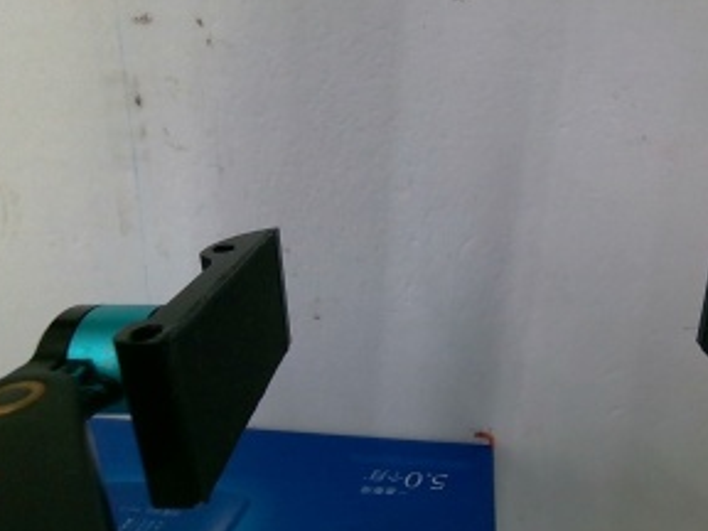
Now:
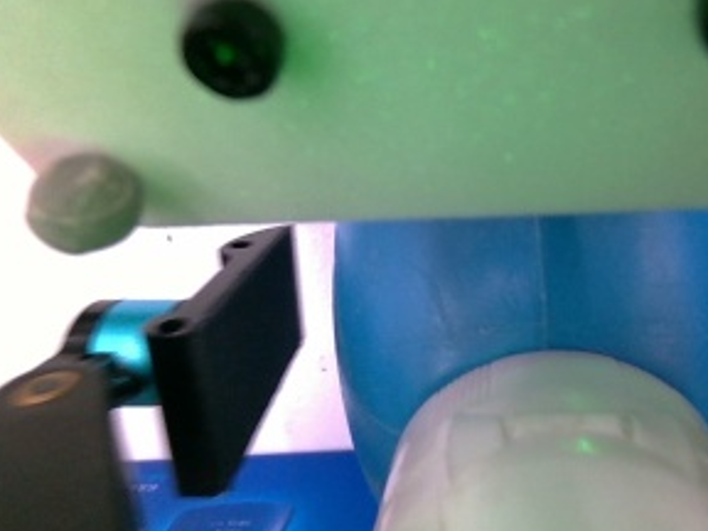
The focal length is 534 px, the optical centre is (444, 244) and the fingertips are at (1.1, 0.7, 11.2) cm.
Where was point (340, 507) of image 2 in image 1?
[323, 504]
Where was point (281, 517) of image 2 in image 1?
[230, 511]
